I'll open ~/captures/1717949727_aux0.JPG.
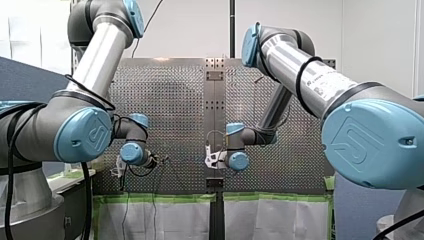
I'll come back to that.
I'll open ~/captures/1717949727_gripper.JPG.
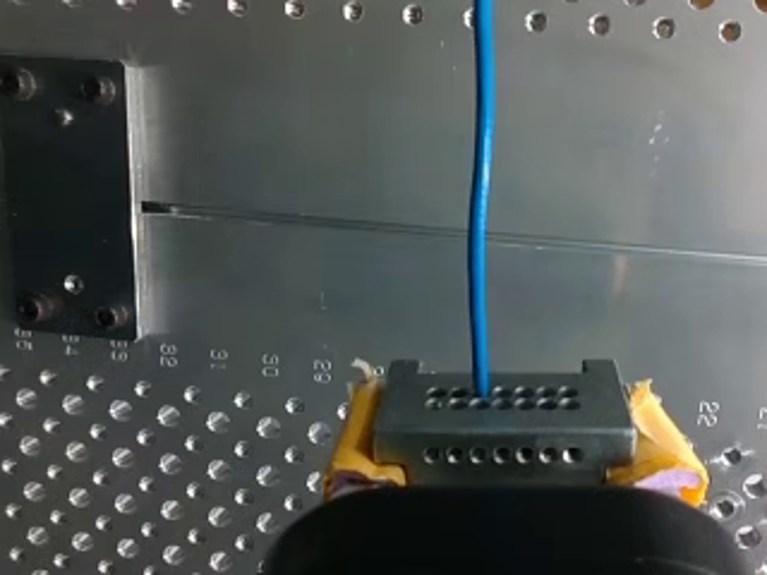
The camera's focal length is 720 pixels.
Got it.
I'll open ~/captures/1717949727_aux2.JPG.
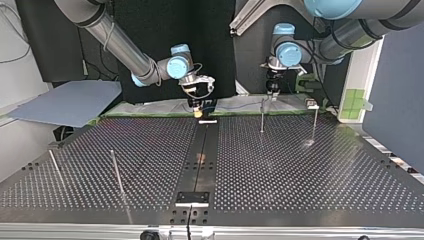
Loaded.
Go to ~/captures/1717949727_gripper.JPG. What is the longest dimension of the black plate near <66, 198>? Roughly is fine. It's about 98 mm long.
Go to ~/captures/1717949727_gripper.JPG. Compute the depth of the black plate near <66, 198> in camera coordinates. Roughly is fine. About 261 mm.
